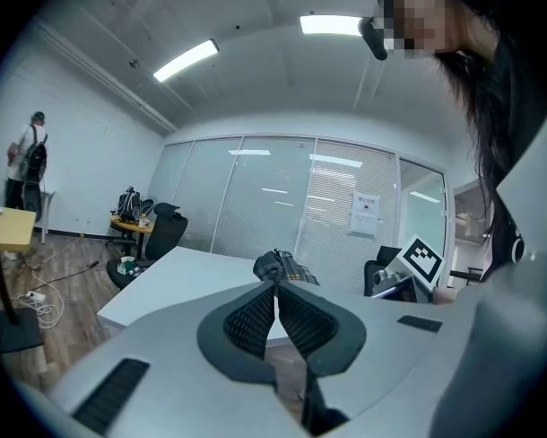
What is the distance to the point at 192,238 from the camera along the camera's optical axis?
5.983 feet

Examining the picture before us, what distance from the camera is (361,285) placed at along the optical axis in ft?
4.125

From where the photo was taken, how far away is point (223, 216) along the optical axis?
5.736ft

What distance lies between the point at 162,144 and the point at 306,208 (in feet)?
11.602

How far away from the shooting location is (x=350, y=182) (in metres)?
1.442

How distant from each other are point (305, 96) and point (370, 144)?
1340 millimetres

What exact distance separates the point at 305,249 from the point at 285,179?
879 mm

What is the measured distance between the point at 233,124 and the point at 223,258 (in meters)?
2.150

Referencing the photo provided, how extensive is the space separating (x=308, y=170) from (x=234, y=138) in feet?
4.229

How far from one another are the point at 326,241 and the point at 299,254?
0.327 m

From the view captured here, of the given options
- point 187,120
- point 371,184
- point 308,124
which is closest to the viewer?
point 371,184

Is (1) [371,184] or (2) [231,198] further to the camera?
(2) [231,198]

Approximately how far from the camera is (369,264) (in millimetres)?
1036

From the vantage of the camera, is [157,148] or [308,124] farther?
[157,148]

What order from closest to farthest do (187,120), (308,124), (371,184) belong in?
(371,184) < (308,124) < (187,120)

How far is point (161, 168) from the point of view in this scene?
7.475ft

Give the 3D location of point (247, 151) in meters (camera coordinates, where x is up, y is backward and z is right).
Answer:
(0.984, -1.819, -0.385)

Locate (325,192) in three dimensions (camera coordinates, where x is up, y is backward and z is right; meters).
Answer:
(0.306, -1.496, 0.598)

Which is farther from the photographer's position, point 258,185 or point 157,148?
point 157,148

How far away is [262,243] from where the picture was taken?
1.582m

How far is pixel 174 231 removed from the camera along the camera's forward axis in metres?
1.123

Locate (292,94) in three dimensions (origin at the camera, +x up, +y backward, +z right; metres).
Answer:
(2.116, -1.797, 0.328)

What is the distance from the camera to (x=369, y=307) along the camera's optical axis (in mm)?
63
